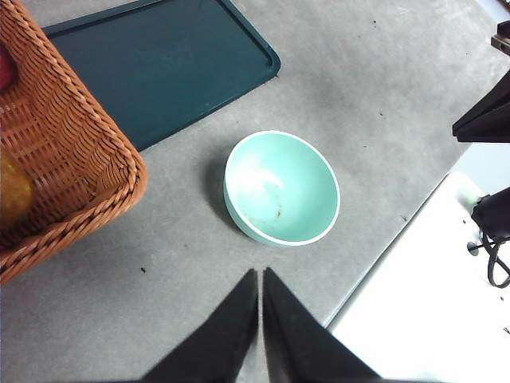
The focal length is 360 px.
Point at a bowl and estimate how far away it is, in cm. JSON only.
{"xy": [280, 187], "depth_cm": 41.2}
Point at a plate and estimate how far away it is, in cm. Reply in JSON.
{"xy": [160, 65], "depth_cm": 41.3}
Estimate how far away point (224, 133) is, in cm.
41.3
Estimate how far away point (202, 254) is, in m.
0.345
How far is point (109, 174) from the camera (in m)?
0.302
